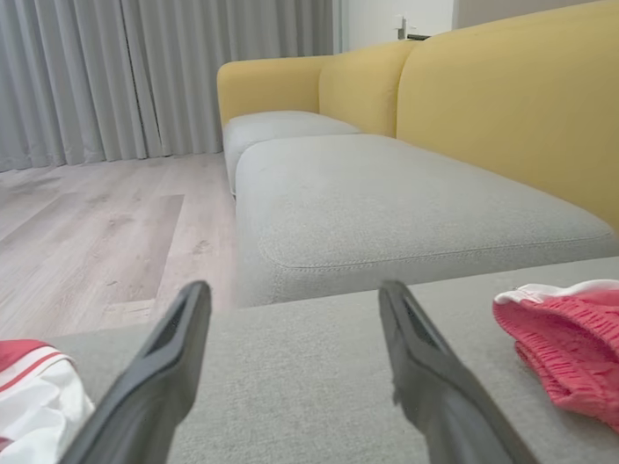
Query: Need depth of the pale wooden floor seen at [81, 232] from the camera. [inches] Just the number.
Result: 69.5
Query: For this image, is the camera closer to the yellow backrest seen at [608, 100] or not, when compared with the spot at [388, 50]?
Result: Yes
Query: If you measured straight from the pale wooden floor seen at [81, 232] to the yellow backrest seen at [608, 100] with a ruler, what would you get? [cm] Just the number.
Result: 179.7
